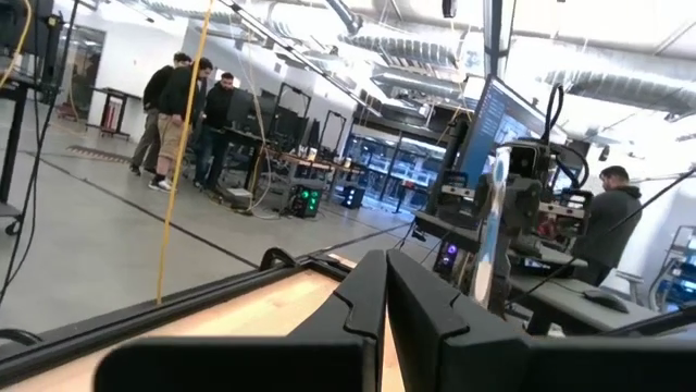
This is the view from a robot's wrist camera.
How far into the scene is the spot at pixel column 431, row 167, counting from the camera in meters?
5.51 m

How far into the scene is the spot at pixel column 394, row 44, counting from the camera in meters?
4.66 m

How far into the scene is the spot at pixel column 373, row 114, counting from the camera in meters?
5.64 m

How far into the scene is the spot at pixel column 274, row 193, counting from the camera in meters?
4.97 m

